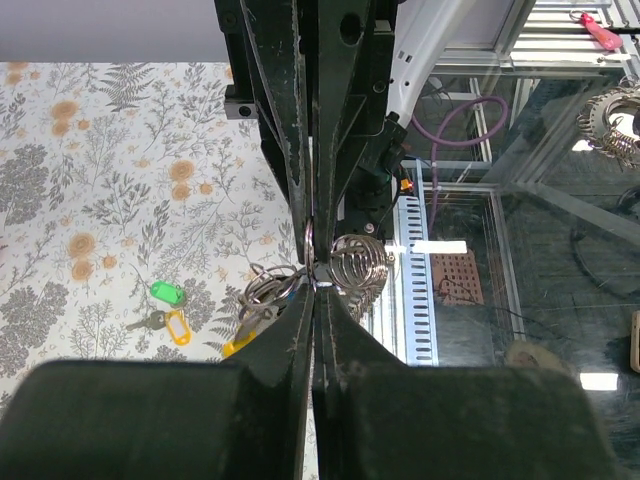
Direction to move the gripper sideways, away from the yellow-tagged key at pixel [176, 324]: right.
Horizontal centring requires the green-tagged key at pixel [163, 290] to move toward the right.
